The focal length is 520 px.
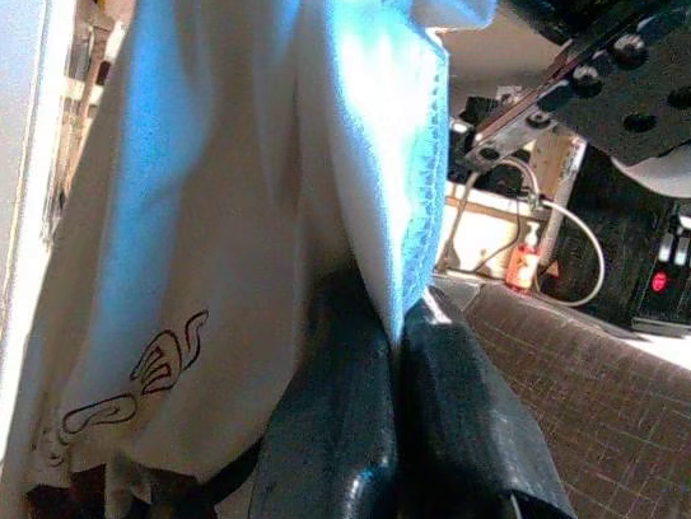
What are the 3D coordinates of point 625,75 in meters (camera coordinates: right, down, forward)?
(0.058, -0.038, 0.107)

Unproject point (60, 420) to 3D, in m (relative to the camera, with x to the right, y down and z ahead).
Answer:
(-0.072, 0.041, 0.129)

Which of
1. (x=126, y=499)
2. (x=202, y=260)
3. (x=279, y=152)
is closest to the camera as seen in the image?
(x=279, y=152)

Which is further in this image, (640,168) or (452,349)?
(640,168)

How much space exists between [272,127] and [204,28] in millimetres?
21

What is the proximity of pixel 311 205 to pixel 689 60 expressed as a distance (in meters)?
0.08

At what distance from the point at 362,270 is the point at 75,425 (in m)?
0.10

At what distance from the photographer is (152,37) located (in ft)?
0.30

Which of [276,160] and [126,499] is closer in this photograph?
[276,160]

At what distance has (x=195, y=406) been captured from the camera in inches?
4.87

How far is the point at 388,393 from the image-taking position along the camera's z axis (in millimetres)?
63

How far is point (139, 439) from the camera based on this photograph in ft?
0.43

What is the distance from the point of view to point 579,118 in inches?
4.71

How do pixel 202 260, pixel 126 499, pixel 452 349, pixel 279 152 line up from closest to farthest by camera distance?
1. pixel 452 349
2. pixel 279 152
3. pixel 202 260
4. pixel 126 499

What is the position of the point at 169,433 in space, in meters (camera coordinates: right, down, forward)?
(-0.044, 0.043, 0.128)

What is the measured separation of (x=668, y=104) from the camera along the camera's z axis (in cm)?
11.0

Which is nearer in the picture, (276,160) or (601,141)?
(276,160)

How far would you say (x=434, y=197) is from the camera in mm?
85

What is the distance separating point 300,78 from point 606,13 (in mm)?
74

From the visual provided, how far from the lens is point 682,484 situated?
52.1cm

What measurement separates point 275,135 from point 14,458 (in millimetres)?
121

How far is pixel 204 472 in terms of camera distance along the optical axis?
12.6 cm

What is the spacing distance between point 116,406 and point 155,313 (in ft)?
0.10
